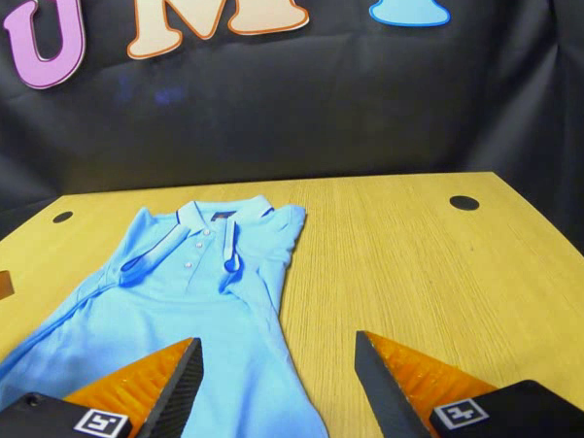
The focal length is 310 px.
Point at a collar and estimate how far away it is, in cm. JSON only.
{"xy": [250, 209], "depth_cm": 54.3}
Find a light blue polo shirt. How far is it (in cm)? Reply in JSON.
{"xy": [185, 285], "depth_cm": 36.8}
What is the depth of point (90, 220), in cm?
57.5
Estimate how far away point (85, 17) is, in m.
0.441
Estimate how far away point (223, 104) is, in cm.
57.5
